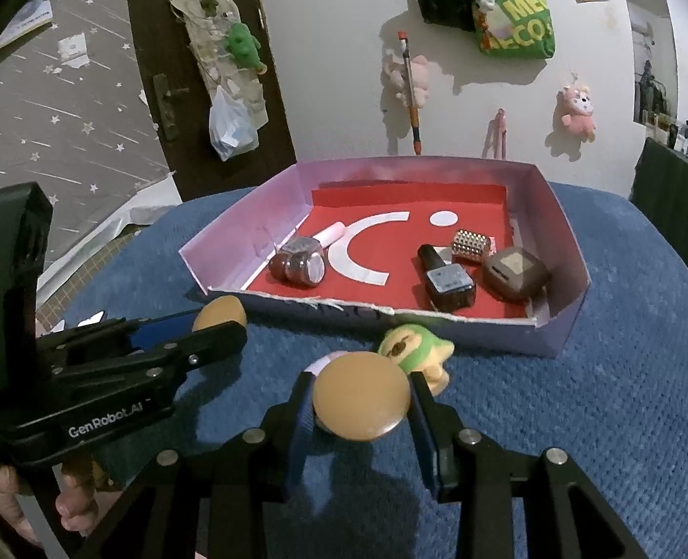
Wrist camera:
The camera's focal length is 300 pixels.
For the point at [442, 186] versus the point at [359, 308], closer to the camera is the point at [359, 308].
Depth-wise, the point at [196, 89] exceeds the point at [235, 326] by 70.8 cm.
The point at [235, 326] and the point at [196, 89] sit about 114.9 cm from each other.
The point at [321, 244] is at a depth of 31.9 cm.
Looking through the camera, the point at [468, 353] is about 18.7 cm away.
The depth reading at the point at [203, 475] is 6.2 cm.
